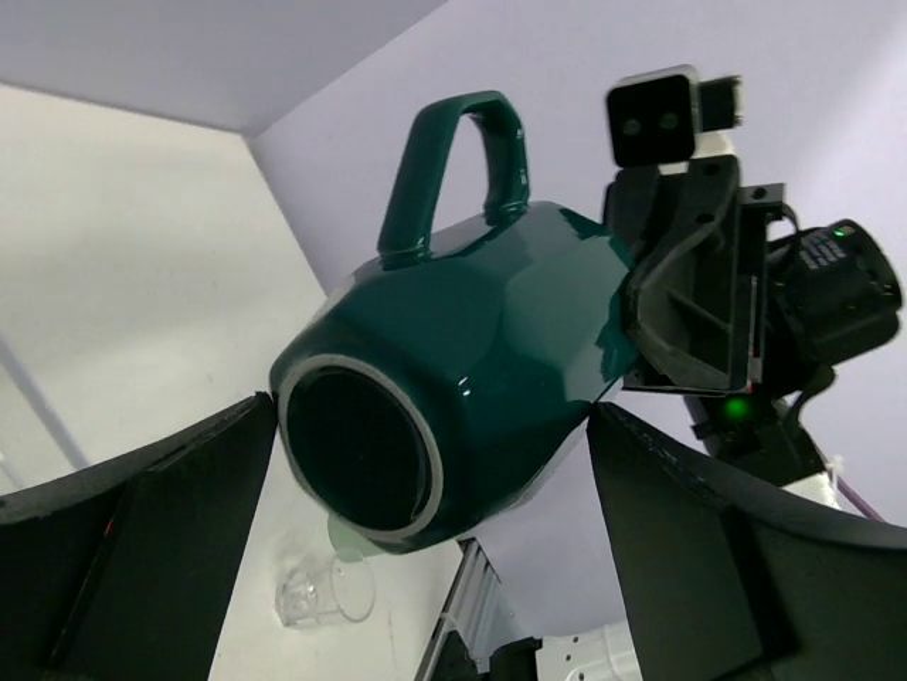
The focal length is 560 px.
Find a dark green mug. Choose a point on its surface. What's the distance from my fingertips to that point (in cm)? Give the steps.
Where the fingertips would meet: at (429, 410), depth ~ 14.9 cm
Dark green mug: at (442, 375), depth ~ 11.3 cm
Ahead = object depth - fingertip depth = 11.3 - 14.9 = -3.6 cm
Right of the fingertips ~ 0.4 cm
Down from the fingertips ~ -1.1 cm
Distance = sqrt(ahead**2 + right**2 + down**2) = sqrt((-3.6)**2 + 0.4**2 + (-1.1)**2) = 3.8 cm
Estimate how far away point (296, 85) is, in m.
0.739
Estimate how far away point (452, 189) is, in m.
0.778
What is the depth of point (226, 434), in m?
0.119
